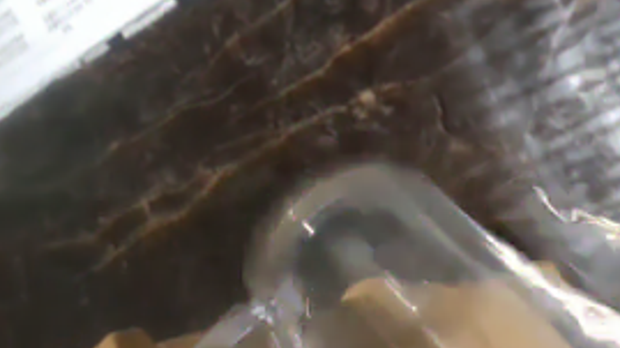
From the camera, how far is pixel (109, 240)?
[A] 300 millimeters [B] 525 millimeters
B
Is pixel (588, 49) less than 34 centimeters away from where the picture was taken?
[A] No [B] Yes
A
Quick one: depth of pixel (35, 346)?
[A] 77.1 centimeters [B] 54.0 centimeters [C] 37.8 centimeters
B
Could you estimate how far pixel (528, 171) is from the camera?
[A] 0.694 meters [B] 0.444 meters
B
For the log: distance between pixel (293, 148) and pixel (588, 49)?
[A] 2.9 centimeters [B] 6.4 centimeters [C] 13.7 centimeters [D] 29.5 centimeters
C
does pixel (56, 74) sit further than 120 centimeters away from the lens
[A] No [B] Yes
A
